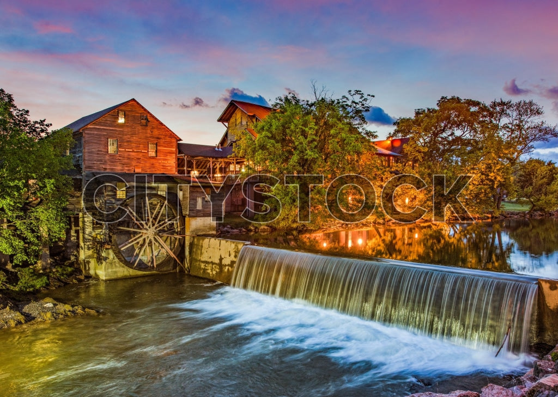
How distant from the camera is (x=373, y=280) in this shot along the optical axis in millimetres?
11383

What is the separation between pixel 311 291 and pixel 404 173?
24000 mm

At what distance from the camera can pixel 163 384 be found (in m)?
8.01

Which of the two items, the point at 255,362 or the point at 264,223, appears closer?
the point at 255,362

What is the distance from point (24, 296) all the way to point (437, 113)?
37.5m

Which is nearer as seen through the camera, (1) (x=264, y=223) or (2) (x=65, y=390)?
(2) (x=65, y=390)

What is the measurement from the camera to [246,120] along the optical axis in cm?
3491

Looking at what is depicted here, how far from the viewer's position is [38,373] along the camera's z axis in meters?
8.53

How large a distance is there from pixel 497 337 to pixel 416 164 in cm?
3199

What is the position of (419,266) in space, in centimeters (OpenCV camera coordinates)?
(389, 189, 1097)

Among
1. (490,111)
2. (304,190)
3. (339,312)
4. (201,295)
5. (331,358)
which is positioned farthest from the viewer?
(490,111)

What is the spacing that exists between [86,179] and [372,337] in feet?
59.5

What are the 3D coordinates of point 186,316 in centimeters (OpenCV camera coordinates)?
(-289, 369, 1237)

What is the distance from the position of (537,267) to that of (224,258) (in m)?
13.7

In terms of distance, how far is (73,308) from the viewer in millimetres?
12430

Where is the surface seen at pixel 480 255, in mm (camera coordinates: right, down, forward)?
(10393, 2953, 20438)

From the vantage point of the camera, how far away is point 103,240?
56.0ft

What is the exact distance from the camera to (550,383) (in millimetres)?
5336

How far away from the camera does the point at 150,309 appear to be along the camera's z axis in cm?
1306

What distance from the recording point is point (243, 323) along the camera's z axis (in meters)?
11.7

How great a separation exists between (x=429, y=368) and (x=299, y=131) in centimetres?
1724

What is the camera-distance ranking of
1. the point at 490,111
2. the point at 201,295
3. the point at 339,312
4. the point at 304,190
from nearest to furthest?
1. the point at 339,312
2. the point at 201,295
3. the point at 304,190
4. the point at 490,111

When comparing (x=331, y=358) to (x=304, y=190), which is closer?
(x=331, y=358)
